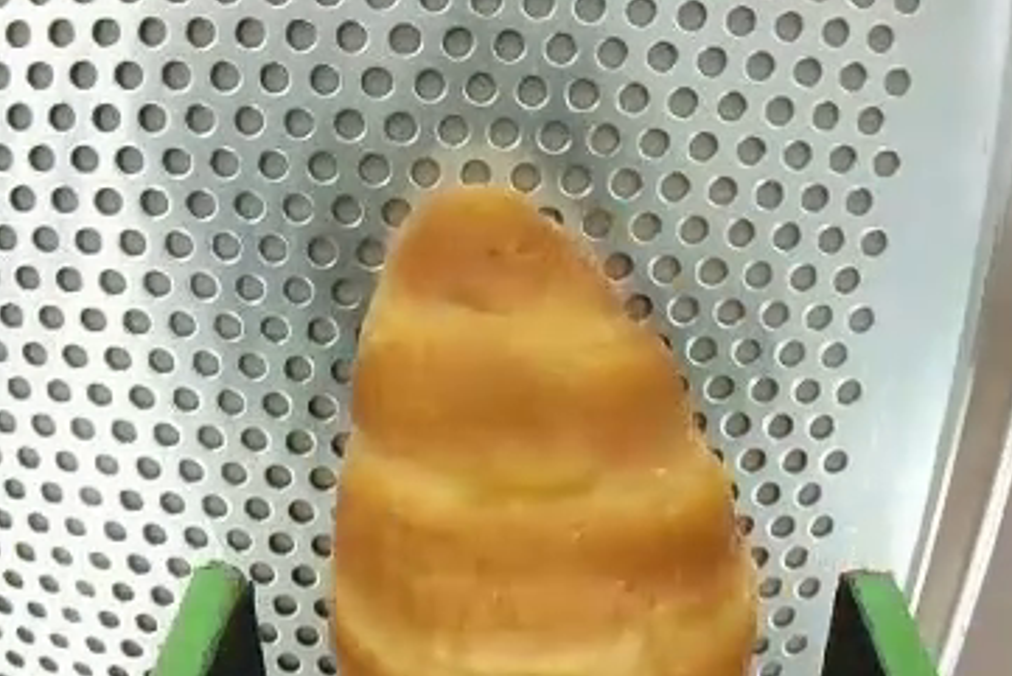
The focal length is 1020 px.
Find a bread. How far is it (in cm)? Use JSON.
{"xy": [534, 573], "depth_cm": 13.4}
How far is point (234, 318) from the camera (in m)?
0.17
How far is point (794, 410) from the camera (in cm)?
17.8
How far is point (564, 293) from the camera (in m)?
0.14
